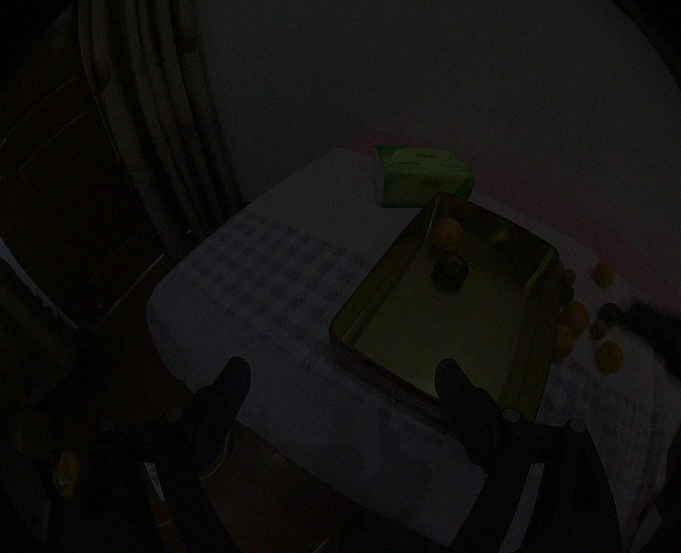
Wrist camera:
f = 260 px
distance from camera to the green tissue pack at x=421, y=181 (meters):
0.319
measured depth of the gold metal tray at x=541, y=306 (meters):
0.235
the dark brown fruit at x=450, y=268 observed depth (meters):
0.259
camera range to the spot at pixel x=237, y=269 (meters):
0.295
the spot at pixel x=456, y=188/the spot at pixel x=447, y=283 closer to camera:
spot at pixel x=447, y=283
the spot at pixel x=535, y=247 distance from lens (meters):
0.258
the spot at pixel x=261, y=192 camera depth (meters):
1.014
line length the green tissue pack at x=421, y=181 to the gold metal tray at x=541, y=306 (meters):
0.220
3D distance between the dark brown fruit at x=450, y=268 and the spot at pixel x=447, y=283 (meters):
0.019
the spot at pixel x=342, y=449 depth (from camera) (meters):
0.180
